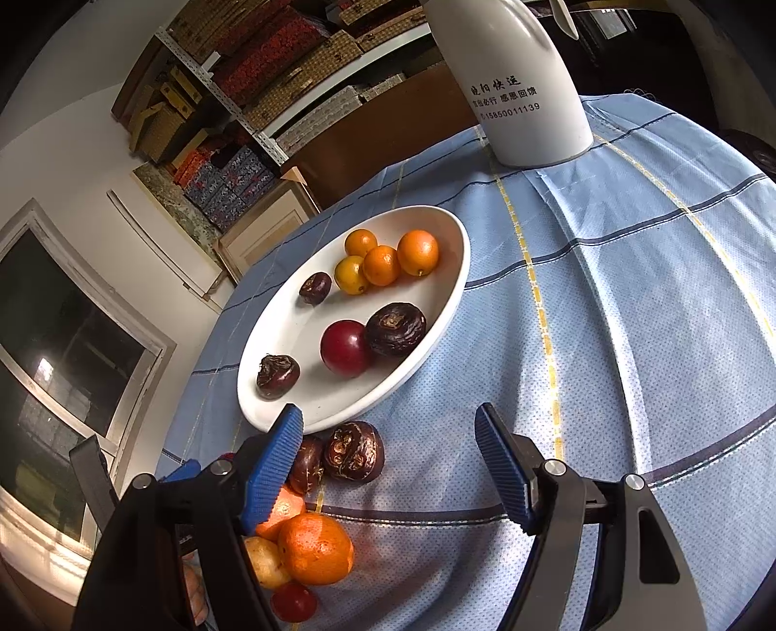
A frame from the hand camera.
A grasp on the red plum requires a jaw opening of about 3.5 cm.
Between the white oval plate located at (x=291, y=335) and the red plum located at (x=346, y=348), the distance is 15.5 cm.
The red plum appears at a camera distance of 20.3 cm.
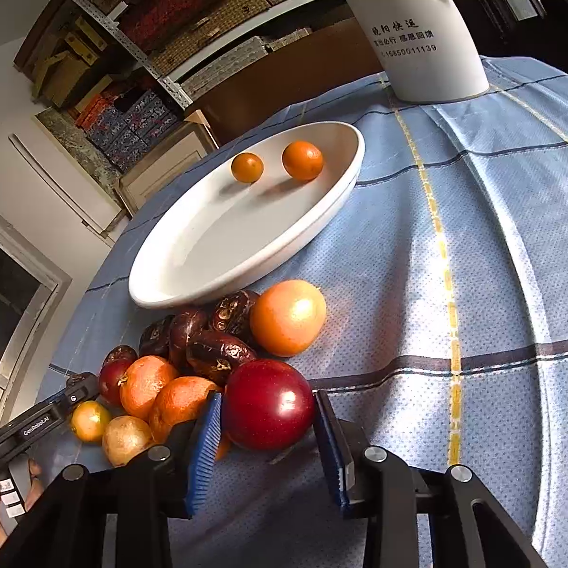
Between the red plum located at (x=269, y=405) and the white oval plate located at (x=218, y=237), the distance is 21.5 cm.
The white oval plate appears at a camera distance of 28.1 cm.
